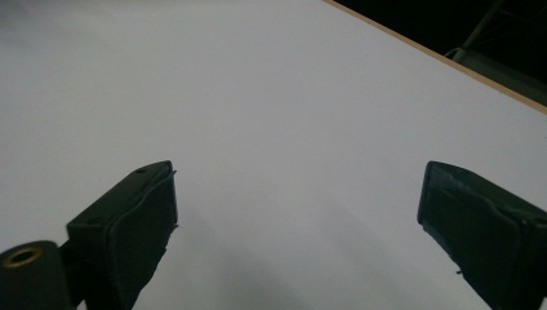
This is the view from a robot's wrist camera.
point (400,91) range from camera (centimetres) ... 29.1
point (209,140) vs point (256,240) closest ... point (256,240)
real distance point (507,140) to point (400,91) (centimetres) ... 10.9
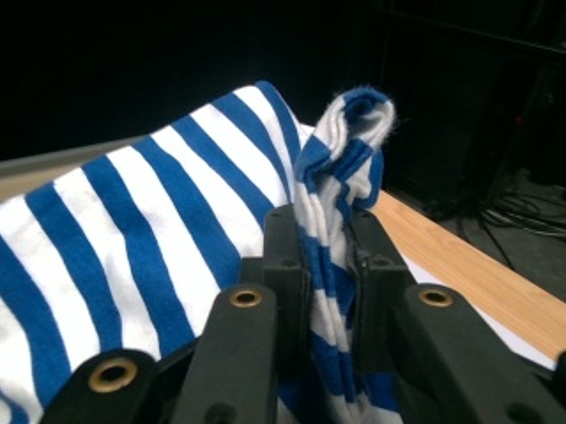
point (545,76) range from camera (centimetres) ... 115.9
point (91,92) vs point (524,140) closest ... point (91,92)
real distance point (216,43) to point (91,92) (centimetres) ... 35.4
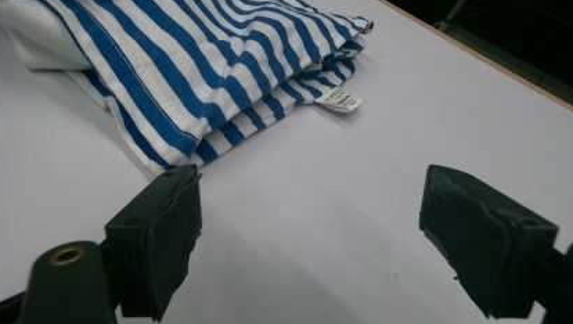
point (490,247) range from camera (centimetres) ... 6.8
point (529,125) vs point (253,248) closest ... point (253,248)
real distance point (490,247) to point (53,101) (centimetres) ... 18.1
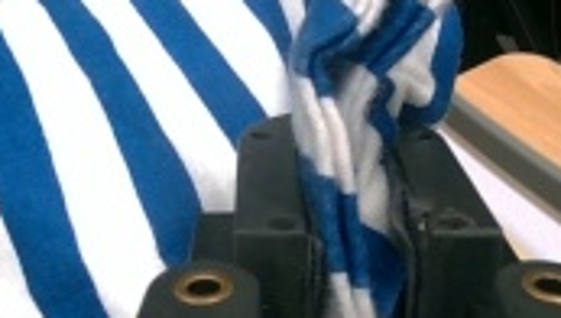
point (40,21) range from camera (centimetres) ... 13.2
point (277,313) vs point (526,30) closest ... point (277,313)
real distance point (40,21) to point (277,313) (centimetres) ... 8.3
